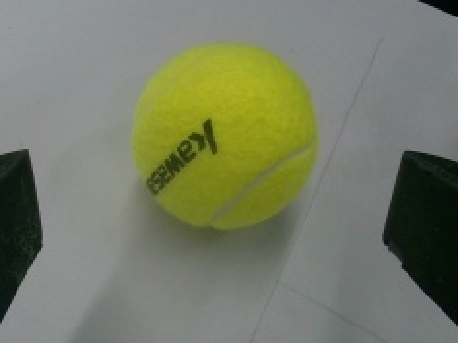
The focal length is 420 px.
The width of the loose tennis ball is 6.1 cm.
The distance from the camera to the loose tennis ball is 12.4 cm.
